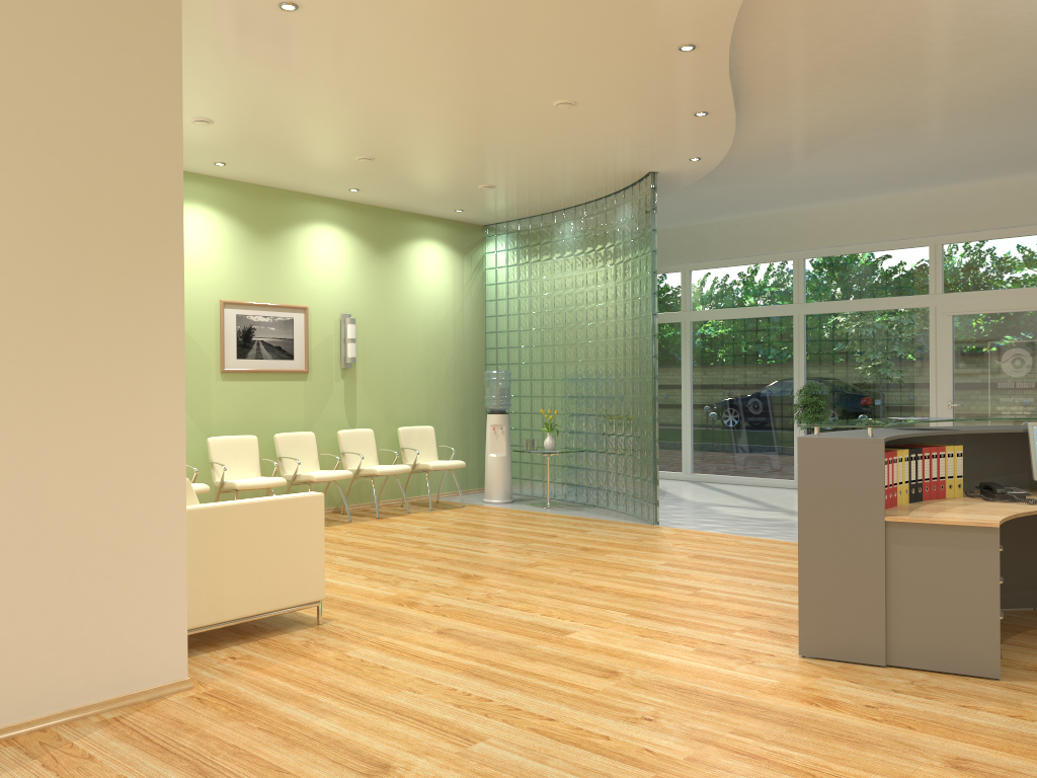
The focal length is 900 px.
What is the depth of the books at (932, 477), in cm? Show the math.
Edge pixels: (927, 446), (927, 500)
Real size ≈ 29.5 cm
Size in the image = 500 - 446 = 54 px
Depth = focal length × real size / size in the image = 900 × 29.5 / 54 = 491.7 cm
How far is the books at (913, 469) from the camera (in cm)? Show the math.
Edge pixels: (910, 444), (910, 503)
Real size ≈ 31.5 cm
Size in the image = 503 - 444 = 59 px
Depth = focal length × real size / size in the image = 900 × 31.5 / 59 = 480.5 cm
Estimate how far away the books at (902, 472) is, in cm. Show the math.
Edge pixels: (904, 446), (905, 504)
Real size ≈ 31.0 cm
Size in the image = √((905 - 904)² + (504 - 446)²) = 58 px
Depth = focal length × real size / size in the image = 900 × 31.0 / 58 = 481.0 cm
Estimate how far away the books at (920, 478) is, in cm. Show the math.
Edge pixels: (921, 445), (921, 500)
Real size ≈ 30.4 cm
Size in the image = 500 - 445 = 55 px
Depth = focal length × real size / size in the image = 900 × 30.4 / 55 = 497.5 cm
